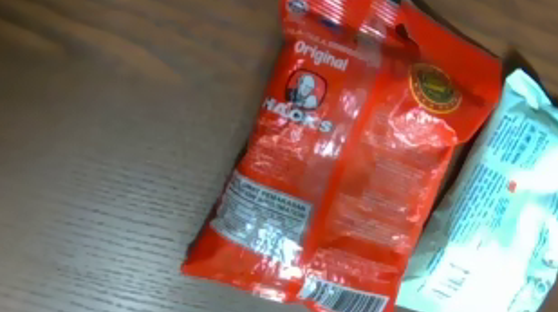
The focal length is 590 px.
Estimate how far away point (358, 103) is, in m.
0.260
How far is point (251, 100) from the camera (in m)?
0.290
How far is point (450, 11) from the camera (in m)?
0.288
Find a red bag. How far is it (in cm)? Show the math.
Position in the image: (342, 168)
Endpoints: (259, 111), (442, 183)
Apparent span = sqrt((442 - 259)**2 + (183 - 111)**2) = 197 px
Real span ~ 9.1 cm
Distance from the camera = focal length * real span / apparent span = 590 * 9.1 / 197 = 27.3 cm
